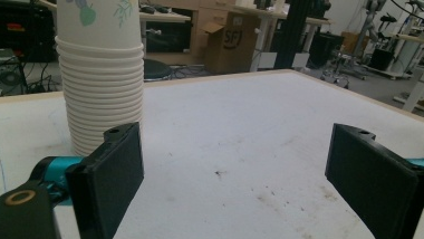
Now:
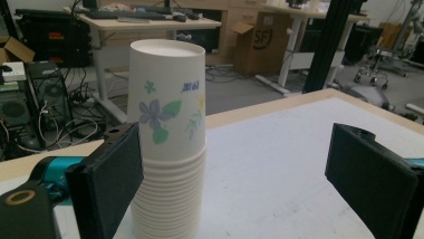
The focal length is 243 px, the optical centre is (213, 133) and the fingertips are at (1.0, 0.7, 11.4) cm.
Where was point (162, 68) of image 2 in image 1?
out of view
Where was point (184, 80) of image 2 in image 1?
out of view
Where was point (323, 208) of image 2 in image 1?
[266, 140]
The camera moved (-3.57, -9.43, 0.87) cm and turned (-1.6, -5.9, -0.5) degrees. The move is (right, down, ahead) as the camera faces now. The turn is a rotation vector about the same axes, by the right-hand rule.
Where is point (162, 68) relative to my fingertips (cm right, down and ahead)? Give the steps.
In image 1: out of view, so can't triangulate
Estimated depth ≈ 15.6 cm
Right of the camera = (x - centre x) · depth / focal length = (162 - 213) · 15.6 / 243 = -3.3 cm
Down from the camera = (y - centre y) · depth / focal length = (68 - 133) · 15.6 / 243 = -4.2 cm
From the fingertips = (right, down, depth) - fingertips = (-3.3, -4.2, 15.6) - (1.0, 0.7, 11.4) = (-4.3, -4.9, 4.2) cm
Between the fingers? no
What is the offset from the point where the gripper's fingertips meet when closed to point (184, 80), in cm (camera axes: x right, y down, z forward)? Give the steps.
In image 1: out of view, so can't triangulate
Estimated depth ≈ 16.5 cm
Right of the camera = (x - centre x) · depth / focal length = (184 - 213) · 16.5 / 243 = -2.0 cm
Down from the camera = (y - centre y) · depth / focal length = (80 - 133) · 16.5 / 243 = -3.6 cm
From the fingertips = (right, down, depth) - fingertips = (-2.0, -3.6, 16.5) - (1.0, 0.7, 11.4) = (-3.0, -4.3, 5.1) cm
Between the fingers? no
